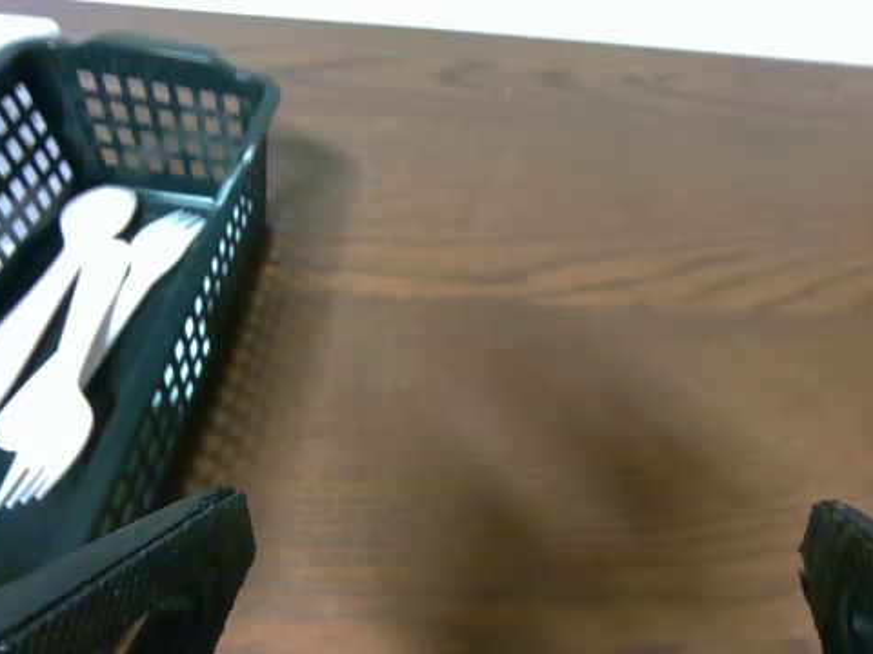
Operator: In the image from the wrist camera, what shift lines the gripper up on the dark basket at [113, 109]? I need it in millimetres. Just the number. Count left and up as positive.
Robot: (230, 45)
Operator: Along the approach axis only, how far from the fingertips to the dark basket at [113, 109]? I need it in millimetres. Just the number.
Robot: 272
Operator: how far to the white utensil at [48, 415] from the fingertips
I need it in millimetres. Just the number.
Robot: 255
